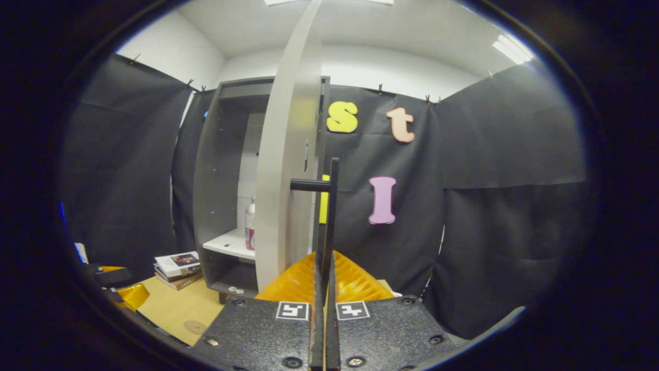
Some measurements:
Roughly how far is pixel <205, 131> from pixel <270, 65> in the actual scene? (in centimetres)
124.3 cm
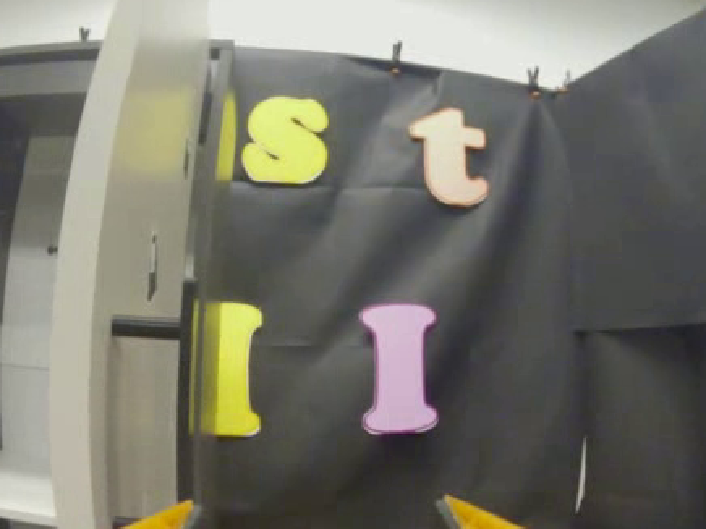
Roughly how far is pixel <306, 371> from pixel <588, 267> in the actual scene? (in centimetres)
60.0 cm
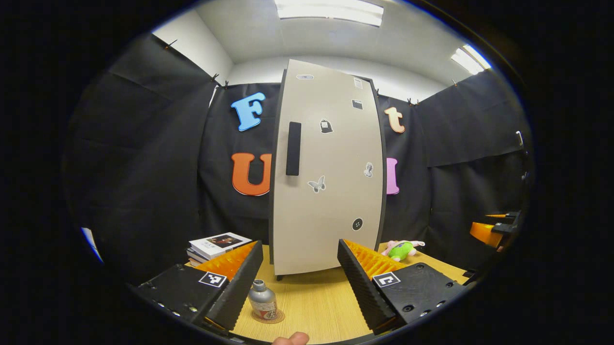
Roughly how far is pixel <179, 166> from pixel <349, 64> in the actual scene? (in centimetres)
208.8 cm
